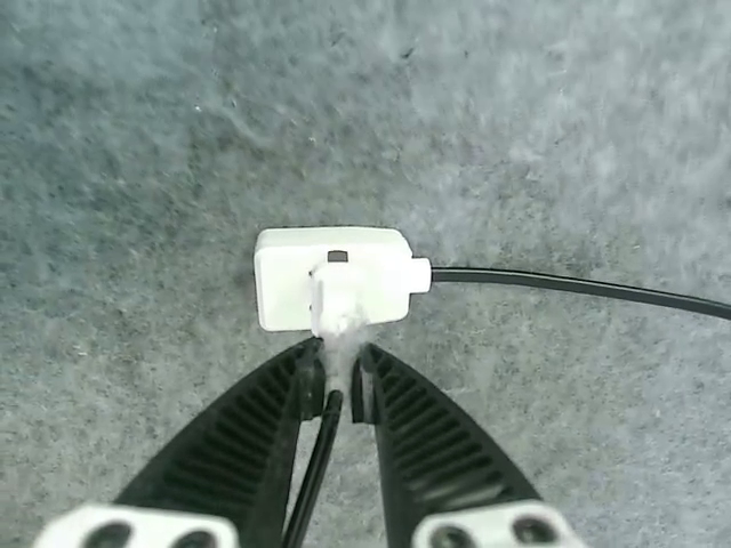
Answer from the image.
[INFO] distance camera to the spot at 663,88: 0.161 m.
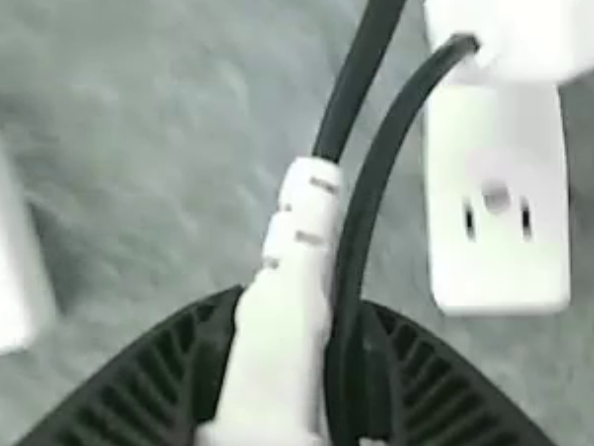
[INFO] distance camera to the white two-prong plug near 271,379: 0.114 m.
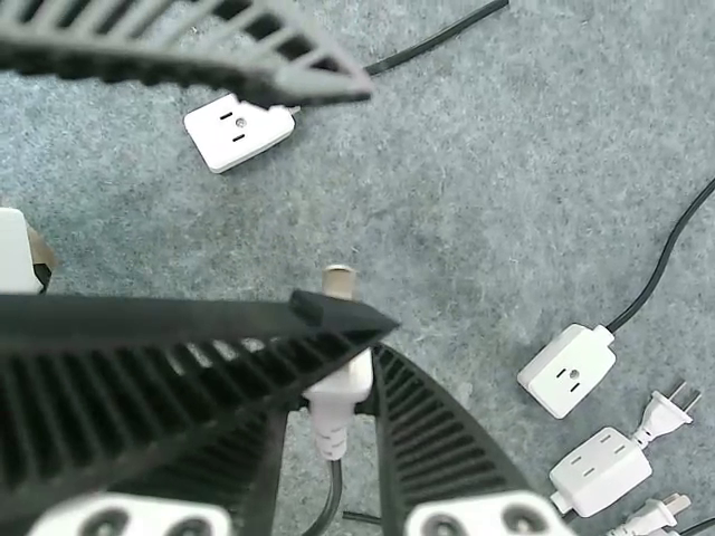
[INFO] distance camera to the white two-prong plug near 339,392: 0.105 m.
